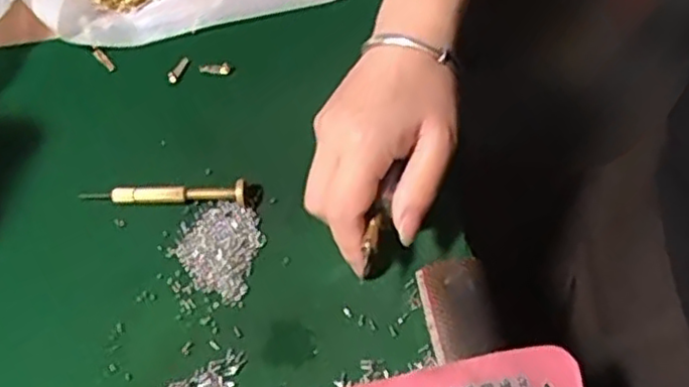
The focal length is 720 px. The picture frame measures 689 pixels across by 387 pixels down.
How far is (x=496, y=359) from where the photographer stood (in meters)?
0.343

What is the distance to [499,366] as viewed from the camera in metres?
0.343

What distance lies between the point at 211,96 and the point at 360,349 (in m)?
0.186

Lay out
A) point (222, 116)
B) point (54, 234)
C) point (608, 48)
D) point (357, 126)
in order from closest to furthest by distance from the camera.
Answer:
1. point (357, 126)
2. point (54, 234)
3. point (222, 116)
4. point (608, 48)

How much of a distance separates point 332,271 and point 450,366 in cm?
7.9

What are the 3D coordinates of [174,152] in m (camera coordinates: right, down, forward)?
(-0.100, -0.024, 0.425)

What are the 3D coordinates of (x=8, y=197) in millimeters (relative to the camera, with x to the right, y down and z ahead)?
(-189, 2, 405)

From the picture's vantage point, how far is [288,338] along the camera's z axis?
360 mm

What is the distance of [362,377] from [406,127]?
123 mm

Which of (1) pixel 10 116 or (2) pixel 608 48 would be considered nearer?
(1) pixel 10 116

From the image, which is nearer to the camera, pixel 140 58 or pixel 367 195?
pixel 367 195

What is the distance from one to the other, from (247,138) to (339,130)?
109 mm

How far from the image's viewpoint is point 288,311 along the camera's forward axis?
368mm

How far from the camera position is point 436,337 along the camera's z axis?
1.165 ft

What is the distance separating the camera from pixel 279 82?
0.459 meters

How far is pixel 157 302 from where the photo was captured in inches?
14.61

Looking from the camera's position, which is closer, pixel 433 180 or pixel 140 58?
pixel 433 180

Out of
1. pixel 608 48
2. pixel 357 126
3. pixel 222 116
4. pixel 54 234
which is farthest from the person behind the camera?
pixel 608 48

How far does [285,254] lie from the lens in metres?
0.385

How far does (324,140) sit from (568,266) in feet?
0.744

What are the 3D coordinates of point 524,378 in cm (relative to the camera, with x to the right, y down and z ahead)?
(8.6, 8.8, 34.3)

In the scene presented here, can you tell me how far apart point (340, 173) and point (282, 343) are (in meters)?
0.090

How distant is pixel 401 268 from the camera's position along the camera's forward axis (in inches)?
14.82
